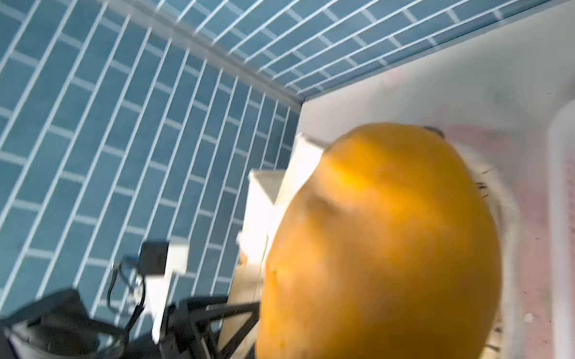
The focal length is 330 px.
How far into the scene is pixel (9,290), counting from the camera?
24.7 inches, roughly.

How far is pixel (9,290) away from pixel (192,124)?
Around 15.6 inches, point to point.

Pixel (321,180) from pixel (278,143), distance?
About 33.8 inches apart.

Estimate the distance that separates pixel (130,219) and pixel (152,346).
16.0 inches or so.

